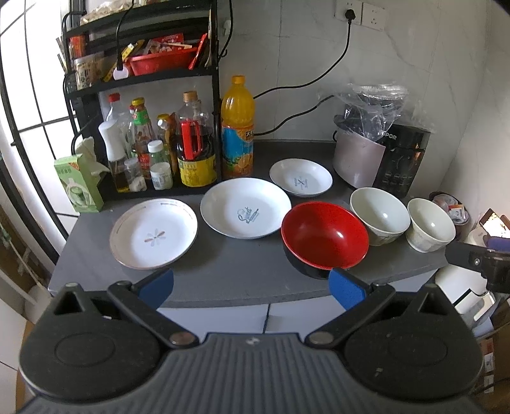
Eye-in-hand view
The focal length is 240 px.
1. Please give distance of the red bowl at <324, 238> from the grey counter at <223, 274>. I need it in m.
0.226 m
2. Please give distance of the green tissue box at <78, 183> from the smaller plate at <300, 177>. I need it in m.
0.630 m
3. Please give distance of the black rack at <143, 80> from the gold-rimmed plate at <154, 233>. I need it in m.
0.354 m
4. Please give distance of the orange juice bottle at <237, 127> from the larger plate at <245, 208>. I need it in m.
0.198 m
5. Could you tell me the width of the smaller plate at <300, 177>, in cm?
17.4 cm
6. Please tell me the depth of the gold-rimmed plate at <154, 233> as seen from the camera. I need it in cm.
50.7 cm
